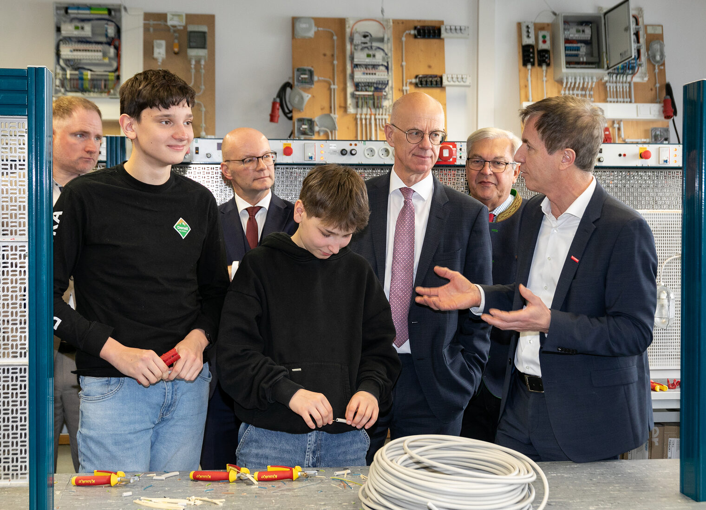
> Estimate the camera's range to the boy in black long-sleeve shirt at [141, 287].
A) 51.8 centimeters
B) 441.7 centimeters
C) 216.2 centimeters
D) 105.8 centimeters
C
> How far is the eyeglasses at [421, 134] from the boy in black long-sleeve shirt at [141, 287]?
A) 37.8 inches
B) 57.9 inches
A
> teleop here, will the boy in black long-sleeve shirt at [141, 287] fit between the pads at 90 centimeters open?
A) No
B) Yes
B
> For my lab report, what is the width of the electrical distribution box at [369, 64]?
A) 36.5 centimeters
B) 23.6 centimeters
B
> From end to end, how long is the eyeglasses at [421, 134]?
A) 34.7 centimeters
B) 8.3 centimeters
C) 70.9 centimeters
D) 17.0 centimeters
D
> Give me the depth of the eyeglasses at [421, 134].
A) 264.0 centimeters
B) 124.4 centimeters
A
